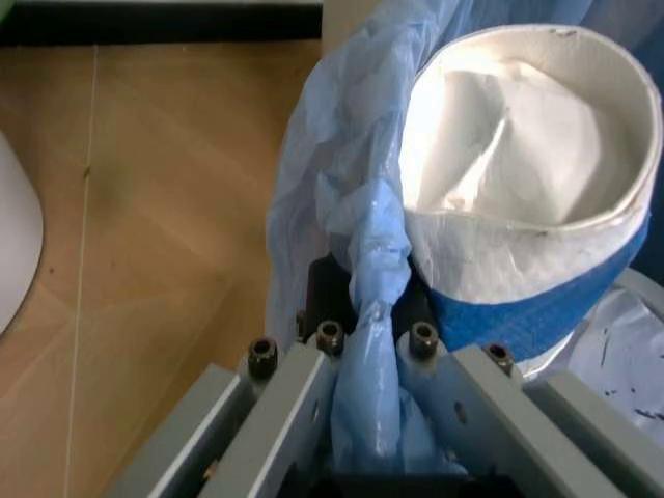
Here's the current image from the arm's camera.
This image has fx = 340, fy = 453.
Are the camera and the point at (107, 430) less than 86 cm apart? yes
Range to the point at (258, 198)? approx. 0.573 m
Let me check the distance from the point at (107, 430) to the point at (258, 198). approx. 0.321 m
